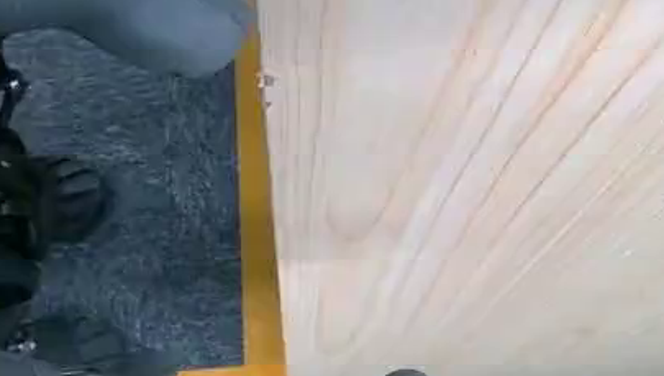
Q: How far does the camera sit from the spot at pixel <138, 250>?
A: Roughly 82.2 cm
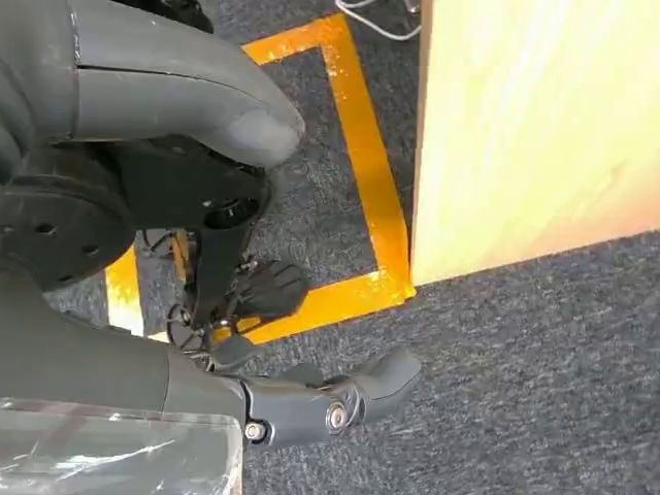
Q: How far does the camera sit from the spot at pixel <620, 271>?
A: Roughly 73.0 cm
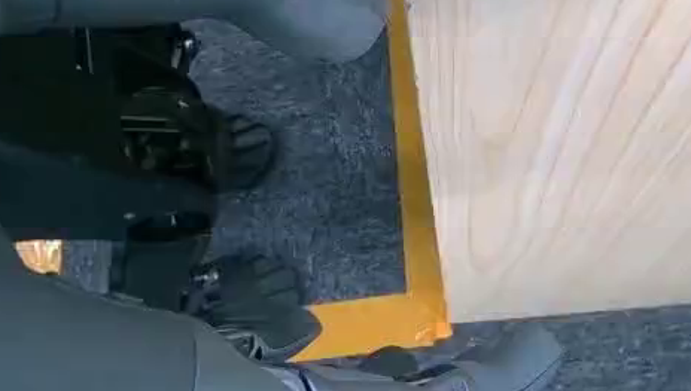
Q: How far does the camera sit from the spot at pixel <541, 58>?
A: Roughly 20.2 cm
